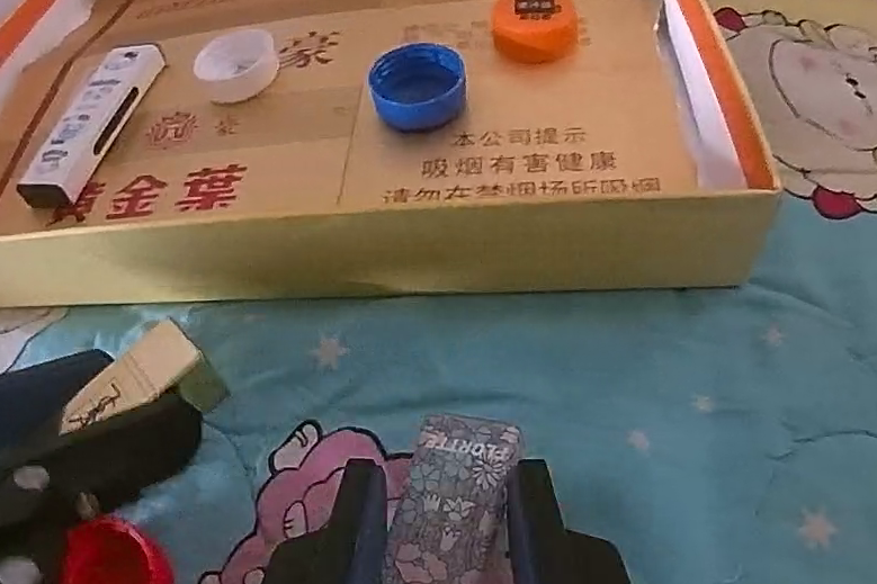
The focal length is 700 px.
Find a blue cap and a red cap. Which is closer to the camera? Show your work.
Blue cap: at (417, 86), depth ≈ 21.6 cm
Red cap: at (116, 573), depth ≈ 13.3 cm
Compare the depths: 13.3 < 21.6
Closer: red cap
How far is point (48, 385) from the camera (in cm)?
14.6
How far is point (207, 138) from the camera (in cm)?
22.5
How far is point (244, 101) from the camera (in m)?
0.234
